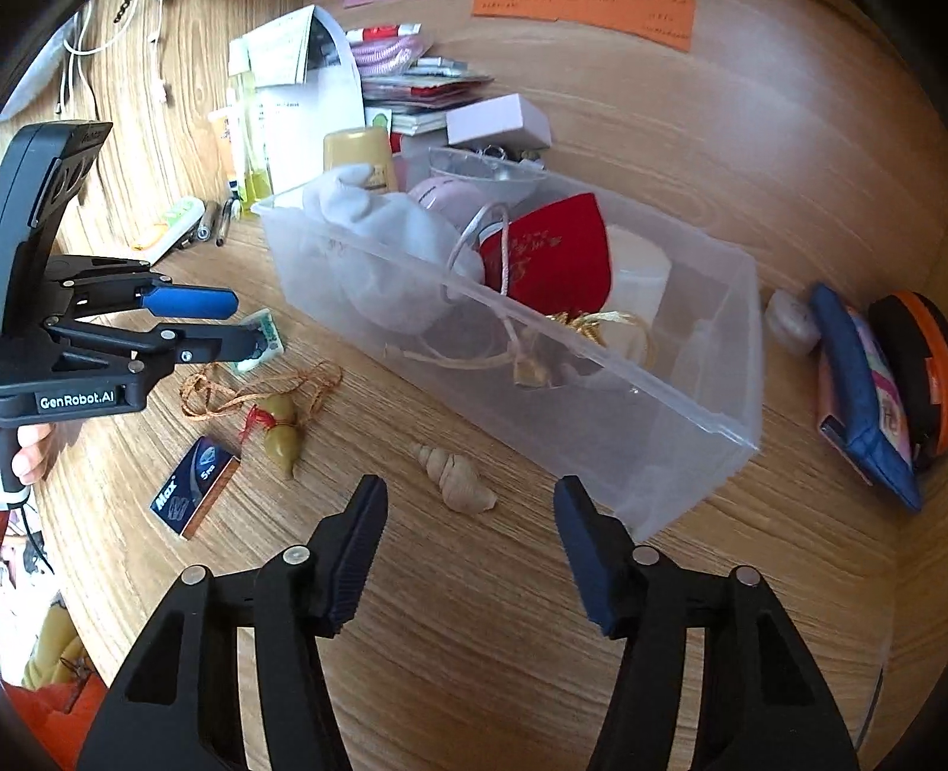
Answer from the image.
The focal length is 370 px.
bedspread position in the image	not in this picture
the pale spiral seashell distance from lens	13 centimeters
